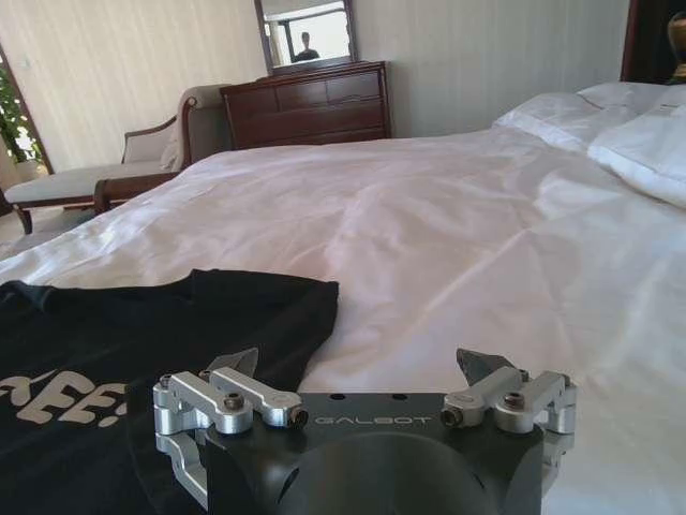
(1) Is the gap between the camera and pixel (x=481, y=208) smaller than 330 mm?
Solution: nope
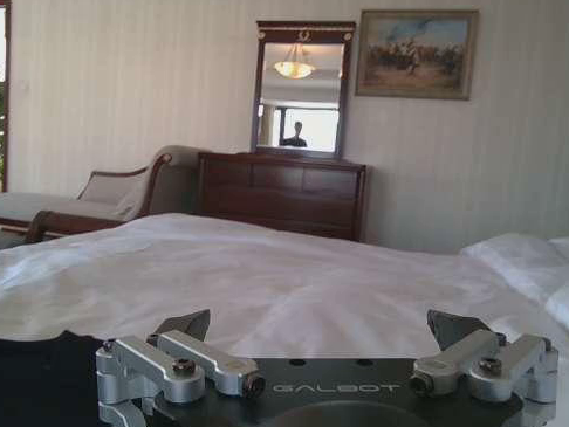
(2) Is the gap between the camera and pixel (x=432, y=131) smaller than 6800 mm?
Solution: yep
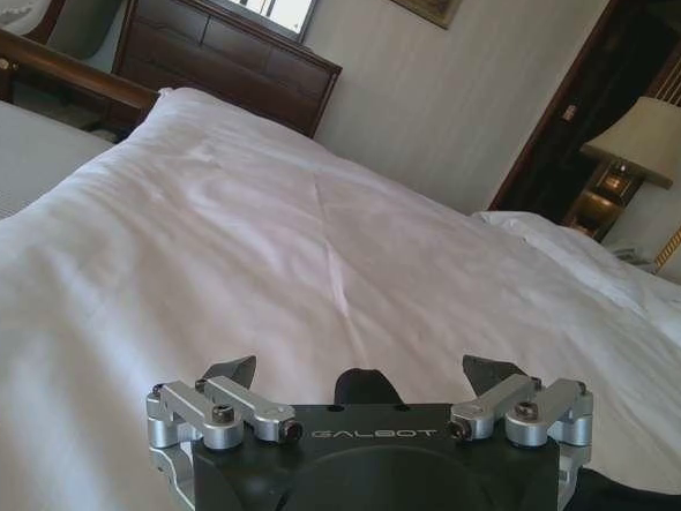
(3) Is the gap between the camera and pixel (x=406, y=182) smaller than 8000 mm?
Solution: yep
